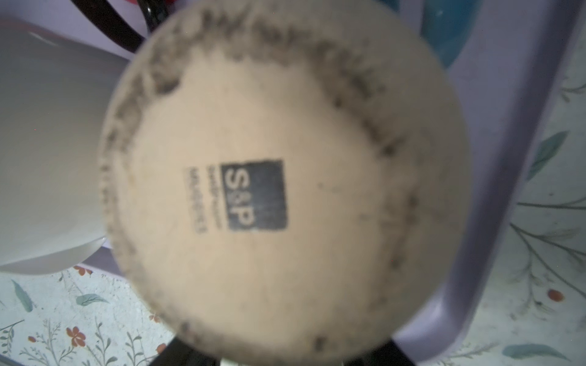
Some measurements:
### Given 2.4 in, is pixel (476, 226) nearer the camera than that? True or false?
False.

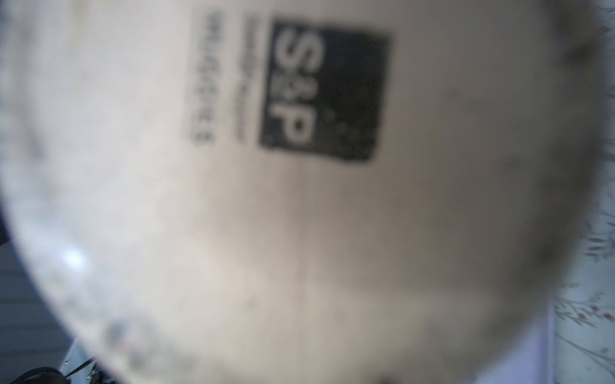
### Given 2.9 in, is pixel (314, 339) nearer the camera than that? True or false?
True.

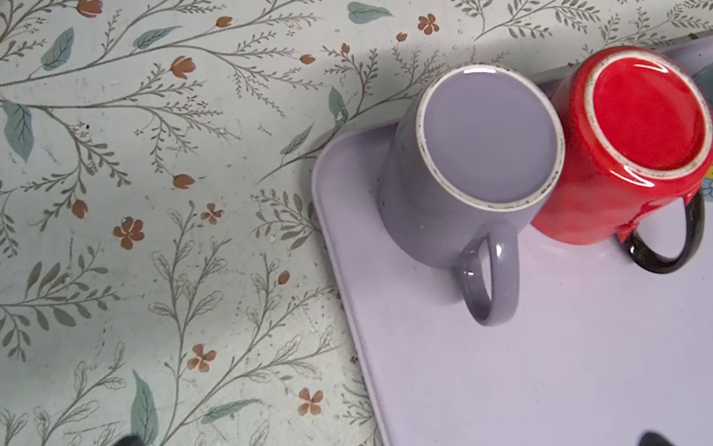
### Given 20 in, is pixel (338, 269) nearer the camera than that? True or false?
True.

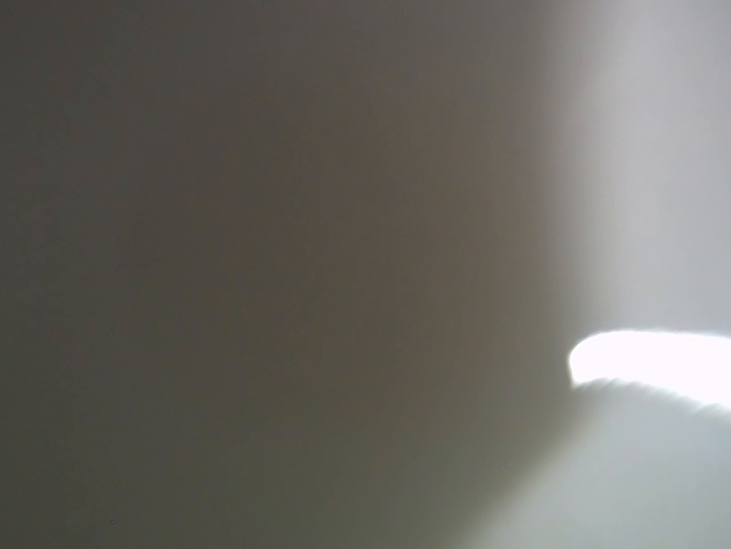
### Given 1.5 in, is pixel (269, 521) nearer the camera than that? True or false?
False.

